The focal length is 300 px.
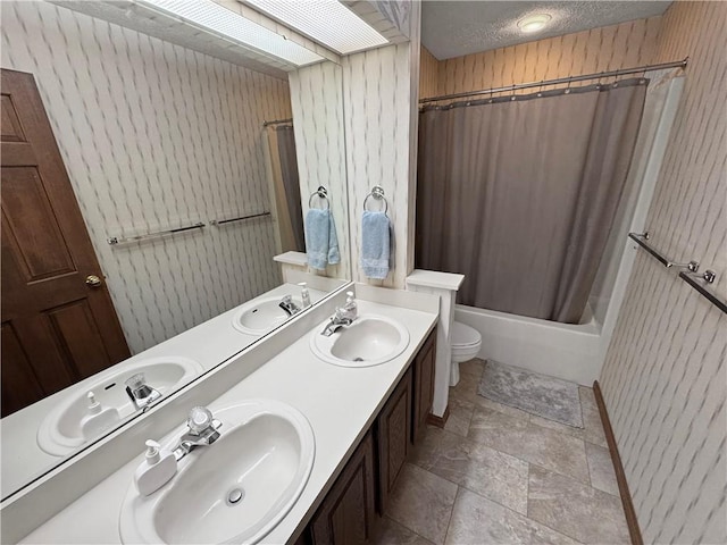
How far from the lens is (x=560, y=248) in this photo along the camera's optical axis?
2033mm

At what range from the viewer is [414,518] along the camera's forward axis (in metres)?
1.36

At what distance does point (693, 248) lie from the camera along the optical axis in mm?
1146

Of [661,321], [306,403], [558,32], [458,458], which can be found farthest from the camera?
[558,32]

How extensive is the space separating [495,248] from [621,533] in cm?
163

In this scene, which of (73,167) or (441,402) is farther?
(441,402)

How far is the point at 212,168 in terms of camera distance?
948 millimetres

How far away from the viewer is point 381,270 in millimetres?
1526

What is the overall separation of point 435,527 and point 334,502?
0.86m

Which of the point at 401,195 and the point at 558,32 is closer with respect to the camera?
the point at 401,195

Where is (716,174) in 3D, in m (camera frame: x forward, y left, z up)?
(1.07, -1.28, 0.36)

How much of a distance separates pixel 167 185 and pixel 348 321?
90 centimetres

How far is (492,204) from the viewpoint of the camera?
215cm

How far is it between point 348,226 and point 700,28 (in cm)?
191

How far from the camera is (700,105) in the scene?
127 centimetres

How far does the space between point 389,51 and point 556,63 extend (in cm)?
195

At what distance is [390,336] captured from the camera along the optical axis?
1482 millimetres

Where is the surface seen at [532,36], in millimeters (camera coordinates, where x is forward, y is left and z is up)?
(2266, -1295, 1809)

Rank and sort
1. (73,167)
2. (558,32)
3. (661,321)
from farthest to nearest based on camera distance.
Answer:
(558,32), (661,321), (73,167)

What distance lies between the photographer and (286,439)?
2.92 ft

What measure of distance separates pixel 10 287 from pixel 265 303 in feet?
2.30

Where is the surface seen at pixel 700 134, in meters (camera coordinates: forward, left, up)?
(1.24, -1.41, 0.58)

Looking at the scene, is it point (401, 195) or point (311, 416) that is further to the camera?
point (401, 195)
